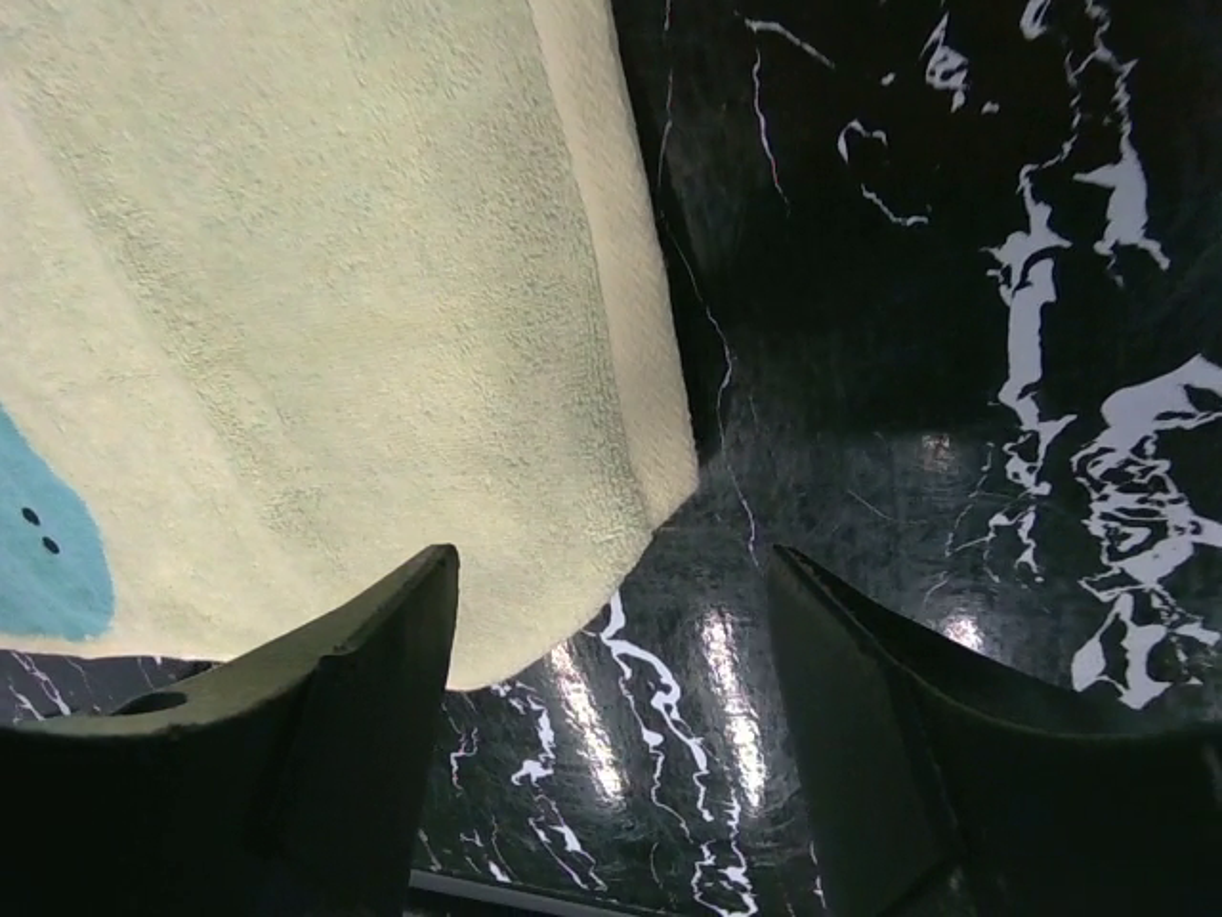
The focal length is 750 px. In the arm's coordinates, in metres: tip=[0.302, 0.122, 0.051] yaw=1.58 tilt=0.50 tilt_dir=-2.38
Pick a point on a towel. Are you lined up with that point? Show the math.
Towel: pixel (337, 310)
Where the gripper would land: (671, 466)
Offset right in the picture ≈ -0.091 m
Offset up in the picture ≈ 0.031 m
Picture right, in the arm's axes = (cos(yaw), sin(yaw)) = (cos(1.58), sin(1.58)) = (-0.009, 1.000)
Picture up, in the arm's axes = (-sin(yaw), cos(yaw)) = (-1.000, -0.009)
Move = offset right × picture right + offset up × picture up = -0.091 × (-0.009, 1.000) + 0.031 × (-1.000, -0.009) = (-0.030, -0.091) m
Goal = tip + move = (0.302, 0.122) + (-0.030, -0.091) = (0.272, 0.031) m
Length of the move = √((-0.030)² + (-0.091)²) = 0.096 m
Lined up (within 0.02 m)? 0.096 ≥ 0.02, so no
